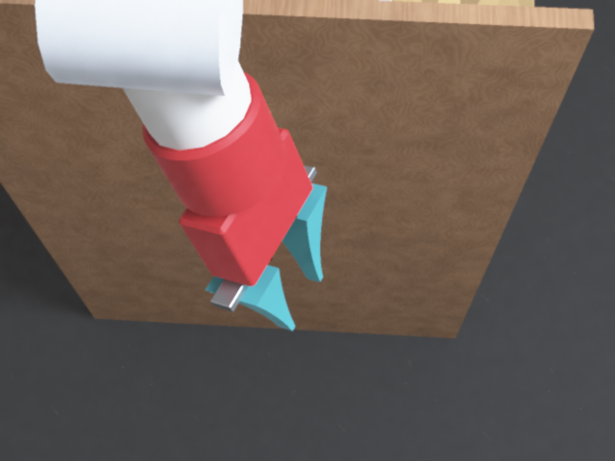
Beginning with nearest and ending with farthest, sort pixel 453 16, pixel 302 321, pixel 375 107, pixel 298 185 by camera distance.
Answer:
pixel 298 185 < pixel 453 16 < pixel 375 107 < pixel 302 321

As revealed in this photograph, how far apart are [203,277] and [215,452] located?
32.2 centimetres

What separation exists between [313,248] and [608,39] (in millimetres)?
1412

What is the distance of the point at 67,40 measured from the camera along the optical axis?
0.447 meters

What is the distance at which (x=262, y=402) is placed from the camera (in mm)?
1611

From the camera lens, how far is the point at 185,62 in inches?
17.69

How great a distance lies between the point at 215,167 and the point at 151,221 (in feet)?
2.495

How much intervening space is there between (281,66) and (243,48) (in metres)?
0.043

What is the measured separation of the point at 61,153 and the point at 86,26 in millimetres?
674

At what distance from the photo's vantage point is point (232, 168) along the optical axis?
519 mm

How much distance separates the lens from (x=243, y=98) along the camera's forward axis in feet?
1.680

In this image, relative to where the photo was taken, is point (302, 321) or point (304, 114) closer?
point (304, 114)

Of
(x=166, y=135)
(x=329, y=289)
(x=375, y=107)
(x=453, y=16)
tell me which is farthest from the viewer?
(x=329, y=289)

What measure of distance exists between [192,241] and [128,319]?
112.8cm

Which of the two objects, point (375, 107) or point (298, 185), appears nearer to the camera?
point (298, 185)

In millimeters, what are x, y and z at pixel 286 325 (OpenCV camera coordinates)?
(-14, 63, 649)

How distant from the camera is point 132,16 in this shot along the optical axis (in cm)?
43.9

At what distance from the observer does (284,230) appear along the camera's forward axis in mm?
600

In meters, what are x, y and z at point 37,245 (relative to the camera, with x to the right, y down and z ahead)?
(-0.478, 0.026, 1.726)

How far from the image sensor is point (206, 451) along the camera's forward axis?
158.1cm

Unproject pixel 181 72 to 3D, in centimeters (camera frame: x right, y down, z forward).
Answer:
(-5.9, -7.4, 45.5)

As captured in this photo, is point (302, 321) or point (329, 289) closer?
point (329, 289)

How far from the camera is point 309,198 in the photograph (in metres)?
0.626
